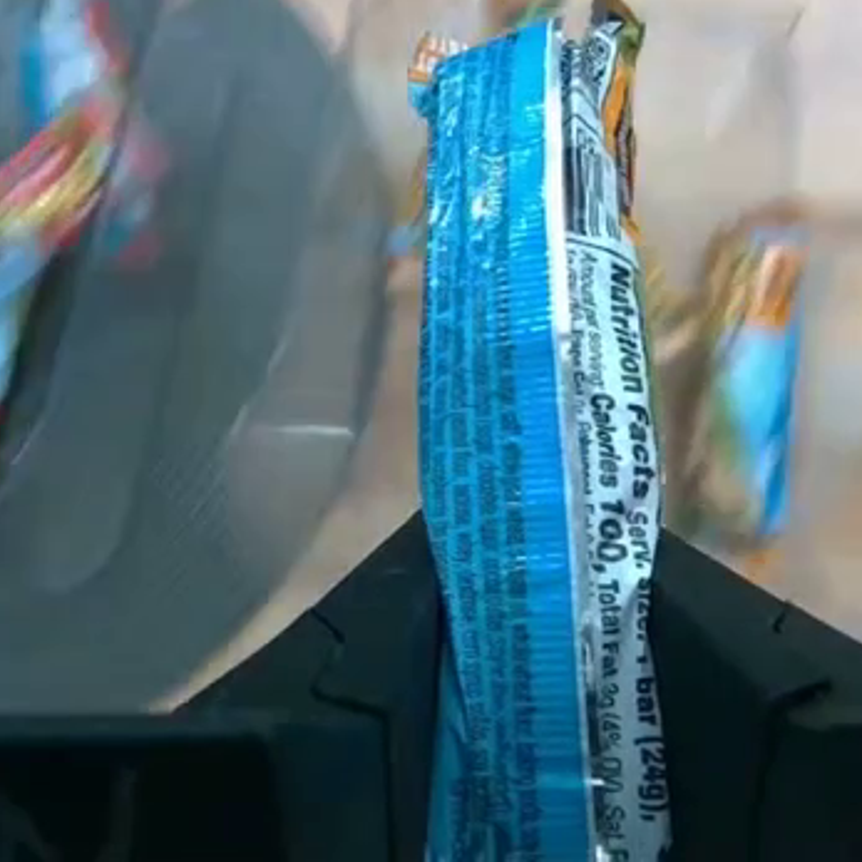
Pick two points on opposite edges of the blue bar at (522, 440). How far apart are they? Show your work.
True span ~ 2.5 cm
Edges: (420, 442), (654, 438)
Apparent span = sqrt((654 - 420)**2 + (442 - 438)**2) = 234 px
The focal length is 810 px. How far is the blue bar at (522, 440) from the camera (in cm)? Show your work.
Distance = focal length * true span / apparent span = 810 * 2.5 / 234 = 8.7 cm
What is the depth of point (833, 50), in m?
0.32
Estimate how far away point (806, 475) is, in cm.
29.1
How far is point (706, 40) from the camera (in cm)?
32.7
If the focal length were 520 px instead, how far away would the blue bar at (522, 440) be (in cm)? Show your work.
Distance = focal length * true span / apparent span = 520 * 2.5 / 234 = 5.6 cm
